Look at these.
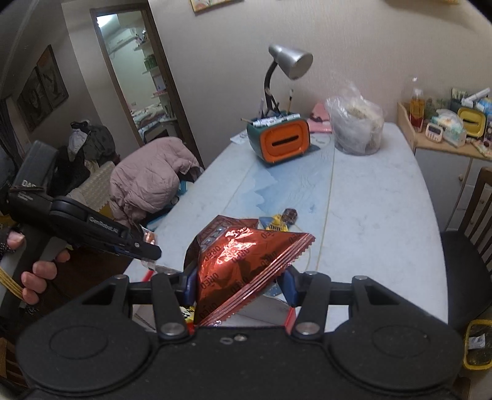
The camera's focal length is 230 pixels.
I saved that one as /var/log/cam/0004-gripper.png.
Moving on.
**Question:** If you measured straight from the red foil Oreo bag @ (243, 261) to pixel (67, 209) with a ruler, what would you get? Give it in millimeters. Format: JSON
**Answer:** {"result_mm": 160}

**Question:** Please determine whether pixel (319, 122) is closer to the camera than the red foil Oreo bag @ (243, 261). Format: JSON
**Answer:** {"result": false}

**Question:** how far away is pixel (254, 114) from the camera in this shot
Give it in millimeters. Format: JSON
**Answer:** {"result_mm": 1217}

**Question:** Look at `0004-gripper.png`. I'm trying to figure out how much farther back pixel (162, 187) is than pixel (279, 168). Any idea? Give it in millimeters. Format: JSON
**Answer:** {"result_mm": 347}

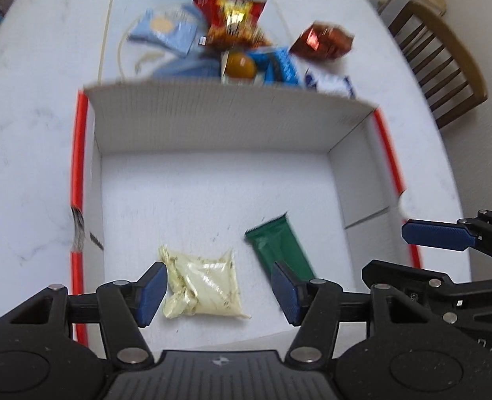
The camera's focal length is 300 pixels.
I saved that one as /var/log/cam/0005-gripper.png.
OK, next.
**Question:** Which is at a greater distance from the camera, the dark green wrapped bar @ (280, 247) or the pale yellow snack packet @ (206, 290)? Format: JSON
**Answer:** {"result": "dark green wrapped bar"}

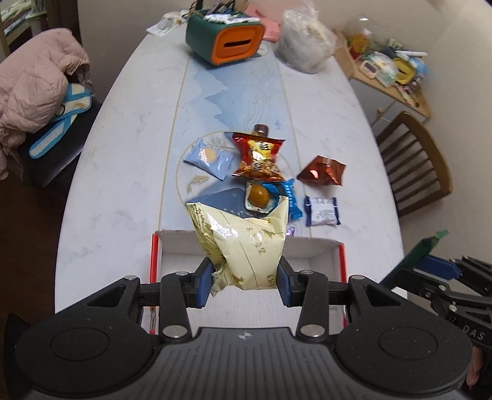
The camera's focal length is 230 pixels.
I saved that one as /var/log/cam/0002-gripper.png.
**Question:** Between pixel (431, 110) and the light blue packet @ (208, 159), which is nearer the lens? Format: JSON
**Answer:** {"result": "light blue packet @ (208, 159)"}

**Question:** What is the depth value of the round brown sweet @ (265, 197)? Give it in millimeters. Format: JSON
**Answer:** {"result_mm": 437}

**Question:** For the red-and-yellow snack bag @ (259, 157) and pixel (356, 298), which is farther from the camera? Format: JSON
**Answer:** {"result": "red-and-yellow snack bag @ (259, 157)"}

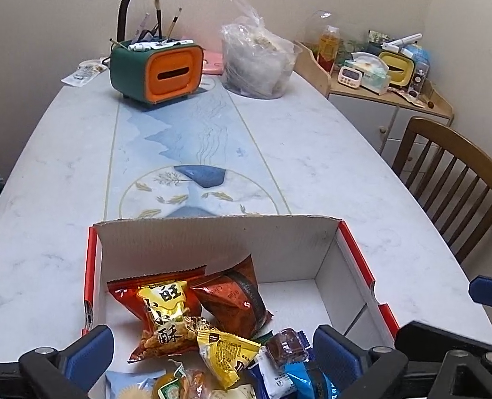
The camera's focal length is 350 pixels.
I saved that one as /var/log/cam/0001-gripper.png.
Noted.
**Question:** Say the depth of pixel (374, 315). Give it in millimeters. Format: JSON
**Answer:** {"result_mm": 324}

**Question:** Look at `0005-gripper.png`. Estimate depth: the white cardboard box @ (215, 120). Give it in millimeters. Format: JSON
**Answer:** {"result_mm": 267}

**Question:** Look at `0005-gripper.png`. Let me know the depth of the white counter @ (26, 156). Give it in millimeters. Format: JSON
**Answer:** {"result_mm": 253}

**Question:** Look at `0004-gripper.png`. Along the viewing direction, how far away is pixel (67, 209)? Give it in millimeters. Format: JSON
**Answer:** {"result_mm": 157}

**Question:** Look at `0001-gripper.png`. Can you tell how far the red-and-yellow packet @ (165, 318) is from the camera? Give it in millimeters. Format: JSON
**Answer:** {"result_mm": 311}

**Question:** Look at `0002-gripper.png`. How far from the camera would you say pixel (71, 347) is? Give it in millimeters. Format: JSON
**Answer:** {"result_mm": 41}

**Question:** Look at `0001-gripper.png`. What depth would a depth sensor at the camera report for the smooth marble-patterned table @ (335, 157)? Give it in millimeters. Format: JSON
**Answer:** {"result_mm": 760}

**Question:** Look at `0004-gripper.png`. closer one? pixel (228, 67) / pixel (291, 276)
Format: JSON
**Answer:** {"result": "pixel (291, 276)"}

